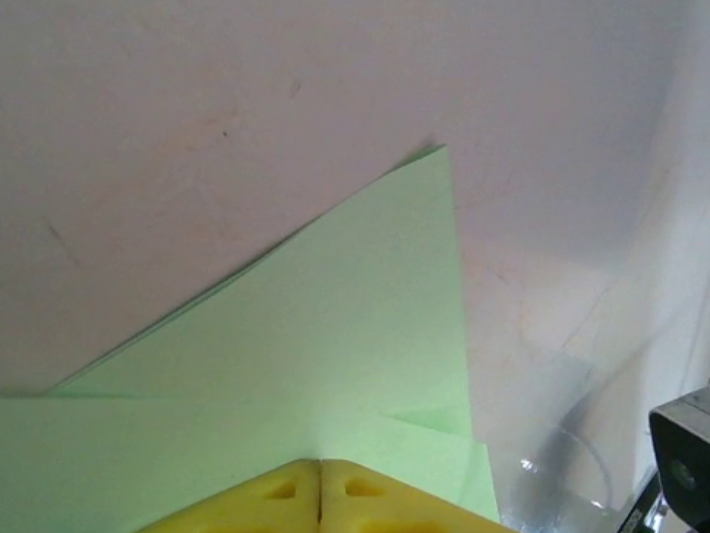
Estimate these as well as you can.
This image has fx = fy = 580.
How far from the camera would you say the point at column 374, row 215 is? Around 8.5 cm.
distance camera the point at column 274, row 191 The depth is 6.8 cm.
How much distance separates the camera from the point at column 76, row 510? Maybe 5.9 cm.
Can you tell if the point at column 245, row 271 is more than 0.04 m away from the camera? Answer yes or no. Yes.
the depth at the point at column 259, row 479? About 8.1 cm.
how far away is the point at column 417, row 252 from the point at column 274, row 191 Roughly 3.6 cm in a straight line.
